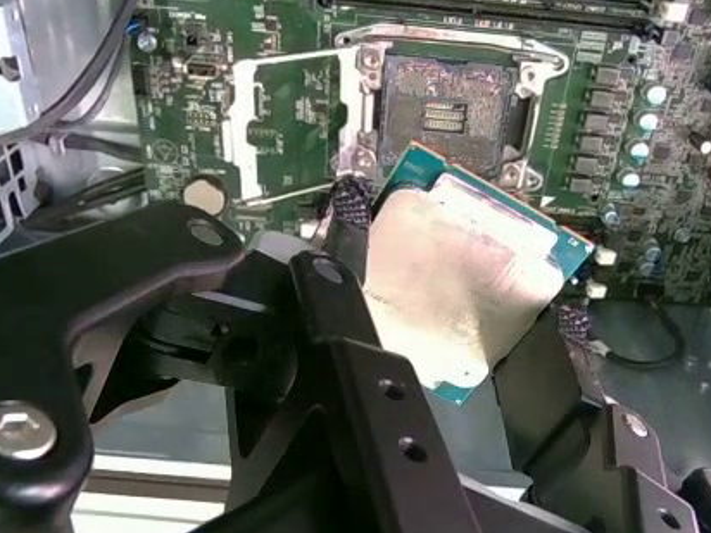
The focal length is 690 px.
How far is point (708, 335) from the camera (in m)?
0.33
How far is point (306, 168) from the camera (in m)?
0.33
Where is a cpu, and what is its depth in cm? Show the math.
Position in the image: (459, 287)
Edge pixels: (368, 232), (528, 327)
Apparent size = √((528 − 368)² + (327 − 232)²) = 186 px
Physical size ≈ 4.0 cm
Distance = focal length × physical size ÷ apparent size = 690 × 4.0 ÷ 186 = 14.8 cm
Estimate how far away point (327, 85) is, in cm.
30.9
